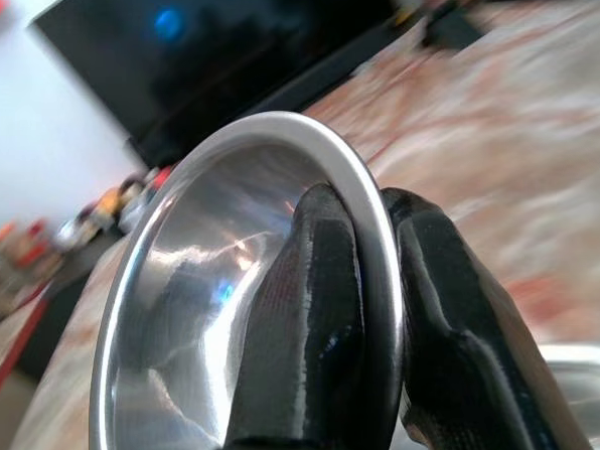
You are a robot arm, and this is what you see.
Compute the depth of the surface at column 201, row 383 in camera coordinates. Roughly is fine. 15 centimetres, roughly.
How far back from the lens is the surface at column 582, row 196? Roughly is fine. The camera is 28 centimetres from the surface at column 582, row 196.
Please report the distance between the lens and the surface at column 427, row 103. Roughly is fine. 53 centimetres.
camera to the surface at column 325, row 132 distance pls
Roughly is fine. Close to 10 centimetres.
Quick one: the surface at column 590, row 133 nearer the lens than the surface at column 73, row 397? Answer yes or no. Yes
